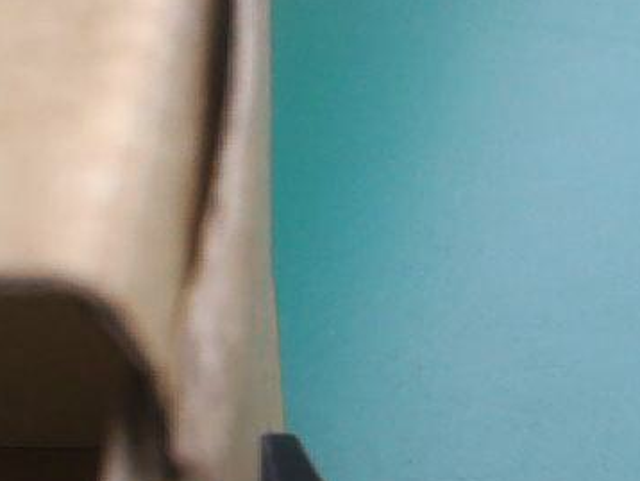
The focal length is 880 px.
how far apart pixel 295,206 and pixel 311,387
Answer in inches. 3.1 inches
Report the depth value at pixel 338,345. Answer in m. 0.296 metres
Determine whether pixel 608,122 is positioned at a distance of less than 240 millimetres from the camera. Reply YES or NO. NO
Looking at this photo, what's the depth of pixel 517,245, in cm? 32.2 centimetres
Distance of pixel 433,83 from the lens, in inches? 15.0 inches
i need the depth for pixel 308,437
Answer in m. 0.275 metres
